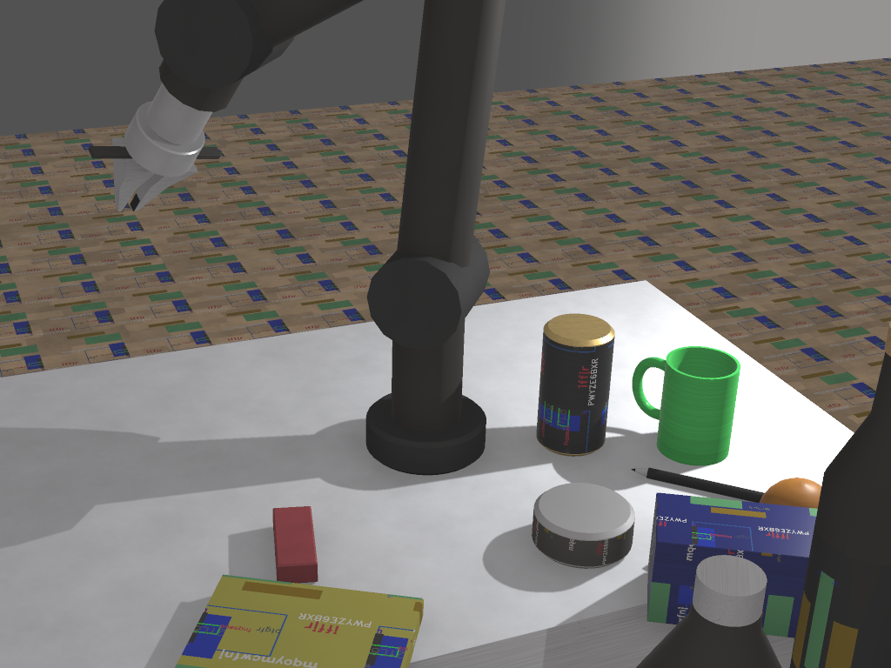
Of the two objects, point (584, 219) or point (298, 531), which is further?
point (584, 219)

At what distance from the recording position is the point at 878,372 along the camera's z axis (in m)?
3.49

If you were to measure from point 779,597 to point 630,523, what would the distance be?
0.14 meters

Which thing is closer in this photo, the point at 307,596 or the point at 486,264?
the point at 307,596

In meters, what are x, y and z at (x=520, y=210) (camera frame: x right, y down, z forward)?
(0.250, -0.412, 4.491)

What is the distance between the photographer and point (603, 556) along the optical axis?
1106 mm

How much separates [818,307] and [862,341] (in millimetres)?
226

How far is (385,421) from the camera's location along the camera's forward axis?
49.41 inches

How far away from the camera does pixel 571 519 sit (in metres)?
1.12

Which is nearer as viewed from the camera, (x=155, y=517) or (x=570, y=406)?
(x=155, y=517)

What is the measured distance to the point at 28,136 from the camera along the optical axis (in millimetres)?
5038

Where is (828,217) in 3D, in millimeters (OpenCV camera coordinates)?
(1281, -391, 4518)

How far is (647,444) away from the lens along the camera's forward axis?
1.30 meters

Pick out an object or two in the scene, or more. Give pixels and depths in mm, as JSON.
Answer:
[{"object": "mug", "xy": [693, 403], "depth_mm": 1241}, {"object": "can", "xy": [583, 525], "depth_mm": 1108}]

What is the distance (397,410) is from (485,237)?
303.6 centimetres

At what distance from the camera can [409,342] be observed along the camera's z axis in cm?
118.9

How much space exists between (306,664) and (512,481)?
1.064 feet

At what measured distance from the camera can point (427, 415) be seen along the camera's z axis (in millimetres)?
1234
